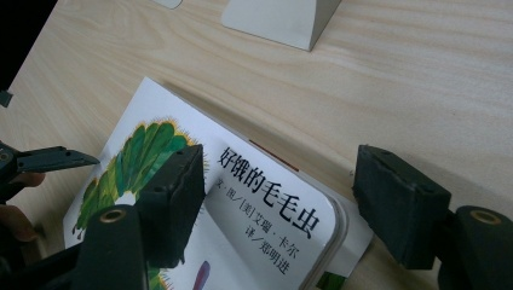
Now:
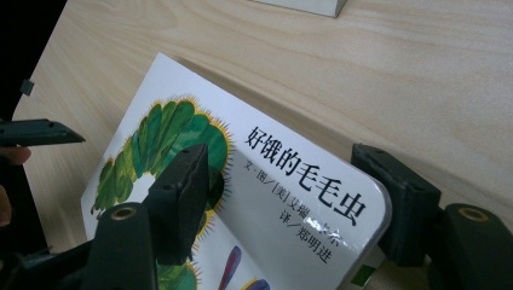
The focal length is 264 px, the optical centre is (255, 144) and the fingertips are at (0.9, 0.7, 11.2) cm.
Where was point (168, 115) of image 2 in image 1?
[151, 136]
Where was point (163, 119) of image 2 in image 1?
[146, 139]
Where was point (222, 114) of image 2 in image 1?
[198, 135]
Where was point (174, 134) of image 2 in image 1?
[155, 154]
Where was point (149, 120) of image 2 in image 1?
[133, 140]
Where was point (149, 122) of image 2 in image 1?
[133, 143]
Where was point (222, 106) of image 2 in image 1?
[198, 128]
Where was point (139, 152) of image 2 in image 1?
[122, 172]
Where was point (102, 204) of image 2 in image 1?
[84, 224]
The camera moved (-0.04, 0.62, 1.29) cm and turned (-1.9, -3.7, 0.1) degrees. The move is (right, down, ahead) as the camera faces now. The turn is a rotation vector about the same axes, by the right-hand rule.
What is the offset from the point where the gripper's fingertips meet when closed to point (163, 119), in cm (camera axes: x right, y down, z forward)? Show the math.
Same point in image 1: (146, 139)
Lens distortion: small
Corrected for the turn = (146, 139) rotated by (1.9, 3.7, -0.1) degrees = (165, 131)
Disparity in y = 131 − 119 = 12 px
Pixels from centre = 131 − 144 = -13 px
Depth = (focal length × move down − pixels from centre × move ahead) ÷ disparity = (264 × 0.62 − (-13) × 1.29) ÷ 12 = (163.68 − (-16.77)) ÷ 12 = 180.45 ÷ 12 = 15.0 cm
Right of the camera = (x − centre x) × depth ÷ focal length = (163 − 255) × 15.0 ÷ 264 = -5.2 cm
Down from the camera = (y − centre y) × depth ÷ focal length = (119 − 144) × 15.0 ÷ 264 = -1.4 cm
From the fingertips = (right, down, depth) − fingertips = (-5.2, -1.4, 15.0) − (0.9, 0.7, 11.2) = (-6.1, -2.1, 3.8) cm
Between the fingers? no
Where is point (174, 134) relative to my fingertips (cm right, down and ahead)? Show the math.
Same point in image 1: (155, 154)
Lens distortion: small
Corrected for the turn = (155, 154) rotated by (1.9, 3.7, -0.1) degrees = (174, 145)
Disparity in y = 145 − 134 = 11 px
Pixels from centre = 145 − 144 = 1 px
Depth = (focal length × move down − pixels from centre × move ahead) ÷ disparity = (264 × 0.62 − 1 × 1.29) ÷ 11 = (163.68 − 1.29) ÷ 11 = 162.39 ÷ 11 = 14.8 cm
Right of the camera = (x − centre x) × depth ÷ focal length = (174 − 255) × 14.8 ÷ 264 = -4.5 cm
Down from the camera = (y − centre y) × depth ÷ focal length = (134 − 144) × 14.8 ÷ 264 = -0.6 cm
From the fingertips = (right, down, depth) − fingertips = (-4.5, -0.6, 14.8) − (0.9, 0.7, 11.2) = (-5.4, -1.3, 3.6) cm
Between the fingers? no
